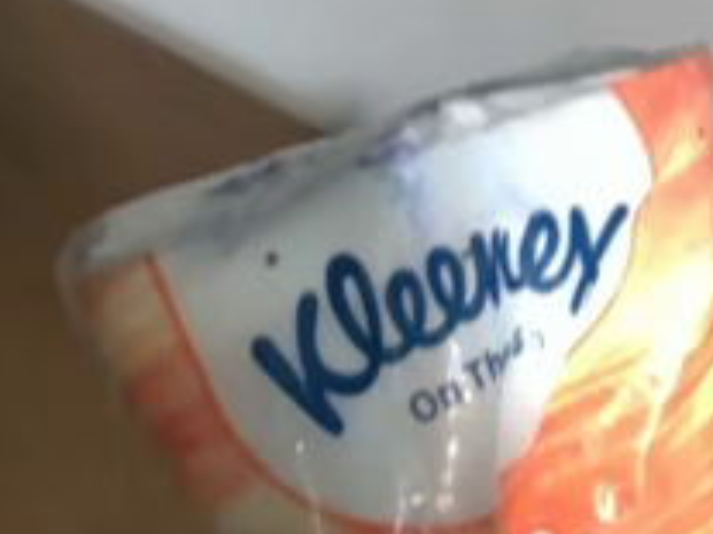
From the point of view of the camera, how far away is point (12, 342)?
53.6 cm

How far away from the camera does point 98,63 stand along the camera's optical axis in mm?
627

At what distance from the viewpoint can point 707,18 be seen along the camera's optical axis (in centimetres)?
58.6

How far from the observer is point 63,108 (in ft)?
1.98

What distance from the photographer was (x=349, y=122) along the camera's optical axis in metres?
0.69

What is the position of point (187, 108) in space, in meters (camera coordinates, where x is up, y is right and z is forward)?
(0.091, -0.097, 0.653)

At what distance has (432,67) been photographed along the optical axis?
64.2 centimetres

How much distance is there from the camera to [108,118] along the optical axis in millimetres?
618

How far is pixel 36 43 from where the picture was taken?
609 mm

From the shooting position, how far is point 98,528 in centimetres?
52.5
